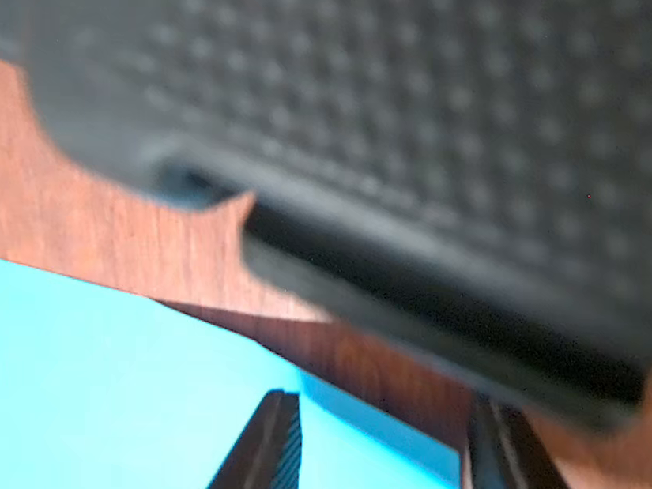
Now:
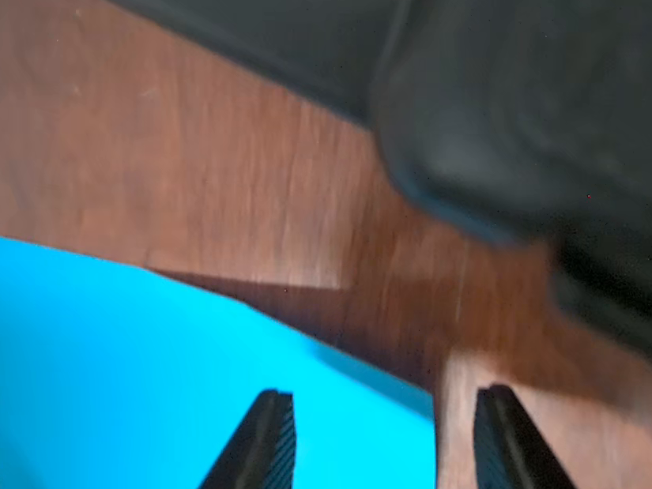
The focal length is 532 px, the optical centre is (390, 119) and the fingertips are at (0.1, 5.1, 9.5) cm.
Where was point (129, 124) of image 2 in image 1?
[38, 161]
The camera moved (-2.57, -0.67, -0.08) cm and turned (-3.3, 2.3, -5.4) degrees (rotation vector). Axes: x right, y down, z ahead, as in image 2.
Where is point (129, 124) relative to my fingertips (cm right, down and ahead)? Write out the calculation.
In image 1: (38, 161)
Lens distortion: small
Without the rotation = (38, 161) rotated by (3.3, -2.3, 5.4) degrees = (6, 96)
Parallax in x = 6 - 129 = -123 px
Pixels from centre = 6 - 390 = -384 px
Depth = (focal length * move right - pixels from centre * move ahead) / parallax = (532 * (-2.57) - (-384) * (-0.08)) / (-123) = (-1367.24 - 30.72) / (-123) = -1397.96 / (-123) = 11.4 cm
Right of the camera = (x - centre x) * depth / focal length = (129 - 390) * 11.4 / 532 = -5.6 cm
Down from the camera = (y - centre y) * depth / focal length = (124 - 119) * 11.4 / 532 = 0.1 cm
Offset = (right, down, depth) - fingertips = (-5.6, 0.1, 11.4) - (0.1, 5.1, 9.5) = (-5.7, -5.0, 1.9) cm
Between the fingers? no
